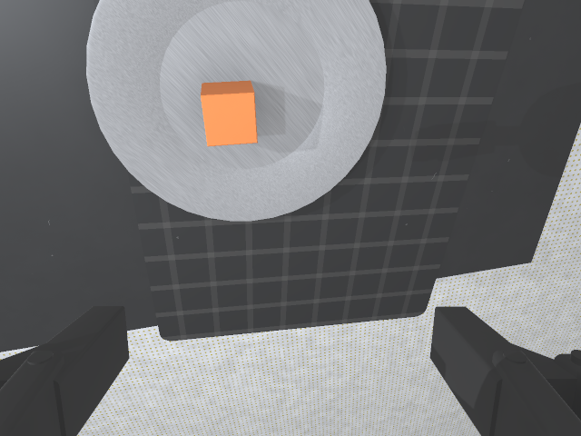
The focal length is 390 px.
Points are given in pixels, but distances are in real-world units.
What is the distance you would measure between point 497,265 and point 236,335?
1.488 metres

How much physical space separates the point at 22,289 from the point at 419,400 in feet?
8.157

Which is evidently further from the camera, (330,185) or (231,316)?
(231,316)

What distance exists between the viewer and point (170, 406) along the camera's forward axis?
2016mm

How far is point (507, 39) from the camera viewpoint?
354mm

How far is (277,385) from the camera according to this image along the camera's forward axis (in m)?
2.072

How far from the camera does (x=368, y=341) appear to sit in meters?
2.003

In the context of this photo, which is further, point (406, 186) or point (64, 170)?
point (406, 186)

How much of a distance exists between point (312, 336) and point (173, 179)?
168.3cm

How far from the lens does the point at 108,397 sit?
1.898 metres

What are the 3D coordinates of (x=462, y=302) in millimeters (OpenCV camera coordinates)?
(871, 425, 1958)

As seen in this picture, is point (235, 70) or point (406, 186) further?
point (406, 186)

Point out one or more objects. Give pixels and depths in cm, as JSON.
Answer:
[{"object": "block", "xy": [229, 113], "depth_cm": 30.3}, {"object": "plate", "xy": [290, 76], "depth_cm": 33.6}]

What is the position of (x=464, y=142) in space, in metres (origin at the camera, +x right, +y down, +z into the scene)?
(0.182, -0.079, 0.404)

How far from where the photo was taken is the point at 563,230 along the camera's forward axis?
5.915ft

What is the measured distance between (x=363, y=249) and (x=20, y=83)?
0.368 m

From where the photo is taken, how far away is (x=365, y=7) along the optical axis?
0.305m

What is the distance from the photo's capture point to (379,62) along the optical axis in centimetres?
33.0
